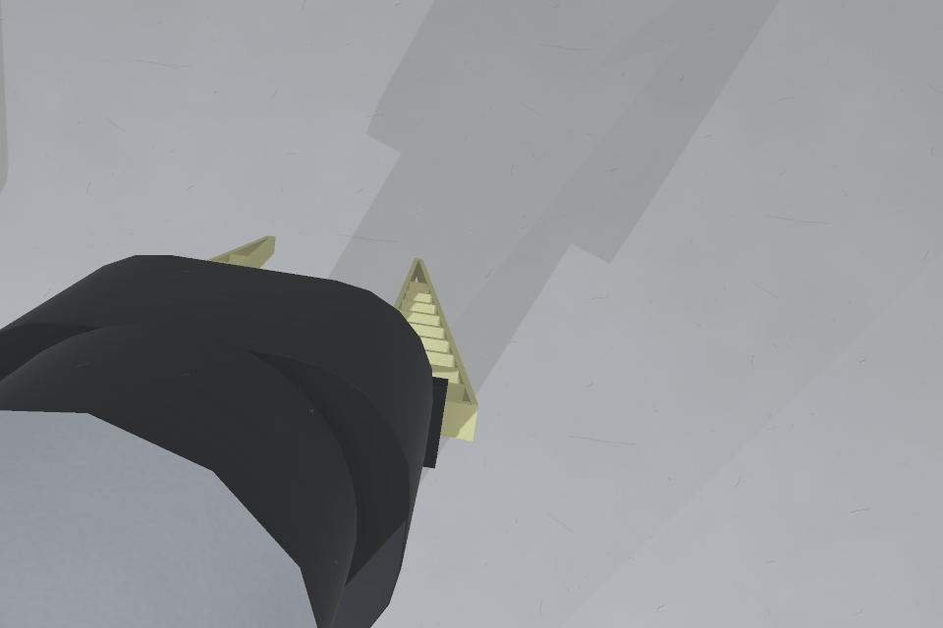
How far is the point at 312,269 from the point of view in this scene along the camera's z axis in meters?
0.536

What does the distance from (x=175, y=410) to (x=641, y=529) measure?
0.385 m

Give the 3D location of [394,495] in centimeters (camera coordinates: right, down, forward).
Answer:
(-1.3, 3.0, 16.8)

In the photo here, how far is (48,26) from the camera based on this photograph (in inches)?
23.28

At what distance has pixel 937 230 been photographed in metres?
0.542

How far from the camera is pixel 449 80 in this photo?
1.892 feet

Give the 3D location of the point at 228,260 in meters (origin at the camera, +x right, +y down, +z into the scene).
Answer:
(-0.074, -0.016, 0.310)

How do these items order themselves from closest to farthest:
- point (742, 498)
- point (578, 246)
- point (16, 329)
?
point (16, 329)
point (742, 498)
point (578, 246)

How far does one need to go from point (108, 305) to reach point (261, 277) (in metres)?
0.036

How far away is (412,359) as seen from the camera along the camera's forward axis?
0.641ft

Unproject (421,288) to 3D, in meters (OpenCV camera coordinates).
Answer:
(-0.015, -0.008, 0.310)

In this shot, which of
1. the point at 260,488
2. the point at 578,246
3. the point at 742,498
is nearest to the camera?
the point at 260,488

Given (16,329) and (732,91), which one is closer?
(16,329)

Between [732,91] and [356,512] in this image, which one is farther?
[732,91]

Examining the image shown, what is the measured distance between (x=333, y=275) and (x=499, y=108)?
135 millimetres

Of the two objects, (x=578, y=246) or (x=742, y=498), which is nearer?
(x=742, y=498)

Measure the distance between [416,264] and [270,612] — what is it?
0.744 ft

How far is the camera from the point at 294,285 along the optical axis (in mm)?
199

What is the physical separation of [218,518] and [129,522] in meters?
0.013

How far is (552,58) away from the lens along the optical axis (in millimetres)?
582

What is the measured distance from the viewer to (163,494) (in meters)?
0.110

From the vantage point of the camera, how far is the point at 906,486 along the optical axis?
0.493 metres

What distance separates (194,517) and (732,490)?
0.419 metres
